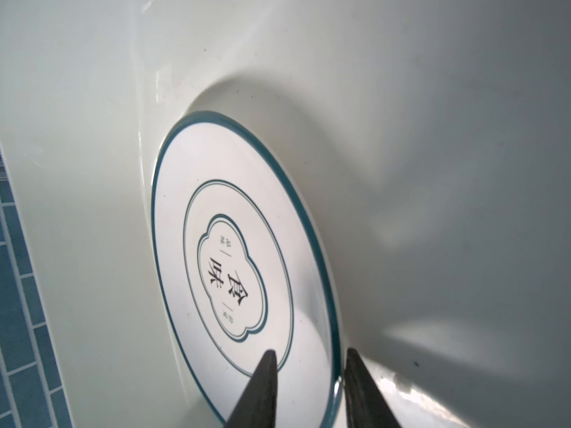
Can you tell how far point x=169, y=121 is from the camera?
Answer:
Roughly 16.5 centimeters
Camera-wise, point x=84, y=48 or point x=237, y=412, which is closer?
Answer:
Point x=237, y=412
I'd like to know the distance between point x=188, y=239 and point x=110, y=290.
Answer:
Roughly 9.6 centimeters
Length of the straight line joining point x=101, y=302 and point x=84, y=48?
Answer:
Roughly 16.4 centimeters
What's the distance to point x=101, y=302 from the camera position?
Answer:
Roughly 20.0 centimeters
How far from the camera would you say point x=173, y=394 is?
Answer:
Roughly 22.7 centimeters
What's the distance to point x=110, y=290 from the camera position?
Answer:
Roughly 20.3 centimeters
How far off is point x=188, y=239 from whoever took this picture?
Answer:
Roughly 16.3 centimeters
